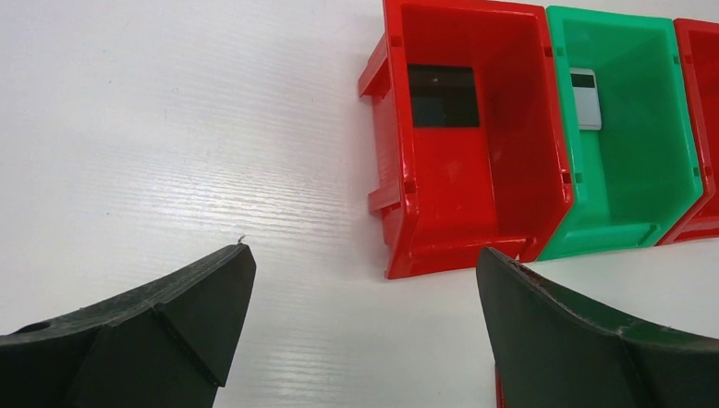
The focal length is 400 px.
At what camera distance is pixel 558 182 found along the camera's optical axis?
25.9cm

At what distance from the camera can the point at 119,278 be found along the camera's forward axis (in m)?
0.258

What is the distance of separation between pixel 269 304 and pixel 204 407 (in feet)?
0.554

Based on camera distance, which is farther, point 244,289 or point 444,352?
point 444,352

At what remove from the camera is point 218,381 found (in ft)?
0.393

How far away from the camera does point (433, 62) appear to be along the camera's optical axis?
32.7cm

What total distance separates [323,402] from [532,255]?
7.23 inches

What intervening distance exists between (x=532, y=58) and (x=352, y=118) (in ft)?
0.450

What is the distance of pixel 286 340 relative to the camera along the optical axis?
0.277 metres

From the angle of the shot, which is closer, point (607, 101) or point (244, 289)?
point (244, 289)

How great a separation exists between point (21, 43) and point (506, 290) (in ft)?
1.067

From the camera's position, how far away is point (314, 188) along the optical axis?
0.297m

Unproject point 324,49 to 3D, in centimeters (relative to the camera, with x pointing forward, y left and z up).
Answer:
(31.4, 2.7, 12.0)

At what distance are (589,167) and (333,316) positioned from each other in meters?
0.268

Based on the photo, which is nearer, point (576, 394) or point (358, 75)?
point (576, 394)

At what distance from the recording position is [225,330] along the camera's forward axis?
124 millimetres

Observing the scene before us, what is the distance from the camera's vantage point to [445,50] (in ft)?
1.013

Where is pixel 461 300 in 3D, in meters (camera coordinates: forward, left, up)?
(0.313, -0.081, -0.076)

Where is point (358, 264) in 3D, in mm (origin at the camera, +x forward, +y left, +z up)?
(297, 1, -44)

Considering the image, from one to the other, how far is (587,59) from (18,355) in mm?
409

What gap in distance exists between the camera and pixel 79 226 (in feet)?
0.844

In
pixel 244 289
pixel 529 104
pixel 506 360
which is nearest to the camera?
pixel 506 360

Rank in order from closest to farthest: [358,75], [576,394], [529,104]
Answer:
1. [576,394]
2. [529,104]
3. [358,75]
